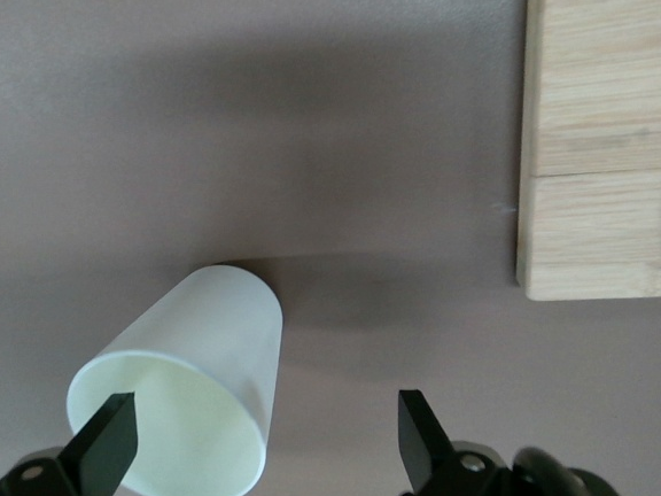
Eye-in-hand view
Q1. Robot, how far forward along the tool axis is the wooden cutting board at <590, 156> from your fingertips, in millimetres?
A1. Around 6 millimetres to go.

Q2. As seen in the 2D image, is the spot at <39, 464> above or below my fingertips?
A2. In the 2D image, the spot at <39, 464> is below the fingertips.

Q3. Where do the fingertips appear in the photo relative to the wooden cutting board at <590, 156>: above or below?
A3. In the photo, the fingertips are below the wooden cutting board at <590, 156>.

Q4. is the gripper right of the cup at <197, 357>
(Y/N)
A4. Y.

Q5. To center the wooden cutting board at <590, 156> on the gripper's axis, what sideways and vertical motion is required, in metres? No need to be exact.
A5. It's 0.12 metres to the right and 0.09 metres up in the gripper's frame.

